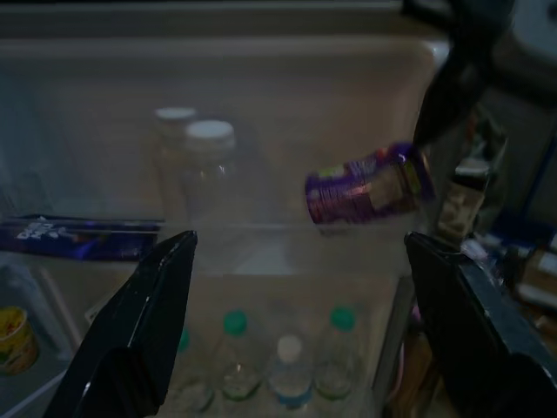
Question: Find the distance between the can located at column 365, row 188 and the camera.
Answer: 266mm

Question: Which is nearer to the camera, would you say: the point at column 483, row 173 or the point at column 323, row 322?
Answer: the point at column 323, row 322

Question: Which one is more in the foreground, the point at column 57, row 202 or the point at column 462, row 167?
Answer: the point at column 57, row 202

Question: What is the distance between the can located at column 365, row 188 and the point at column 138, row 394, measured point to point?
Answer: 225mm

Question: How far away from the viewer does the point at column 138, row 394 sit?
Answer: 70mm

